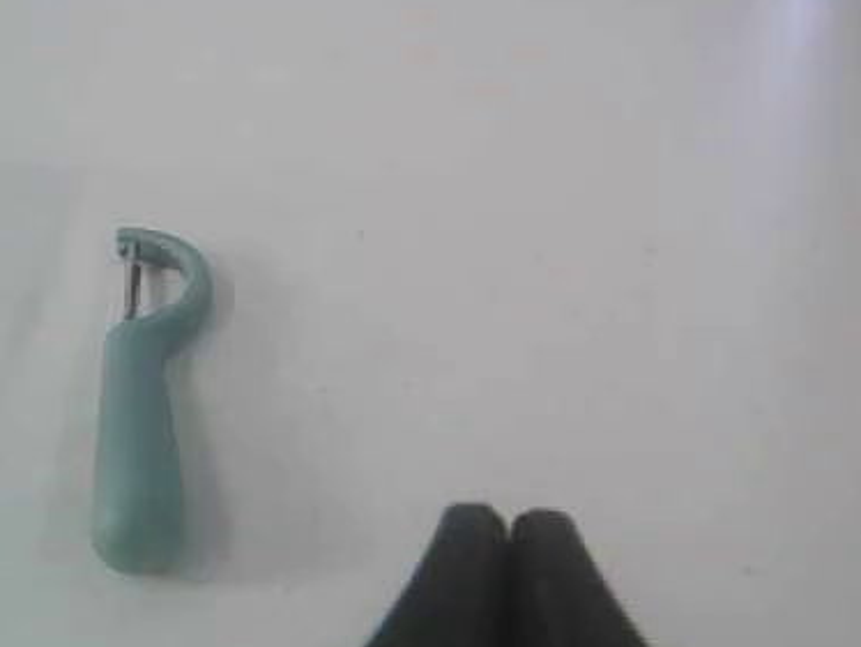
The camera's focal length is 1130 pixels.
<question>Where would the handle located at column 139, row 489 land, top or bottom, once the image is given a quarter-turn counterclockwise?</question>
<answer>bottom</answer>
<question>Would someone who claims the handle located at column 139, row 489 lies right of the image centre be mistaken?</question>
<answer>yes</answer>
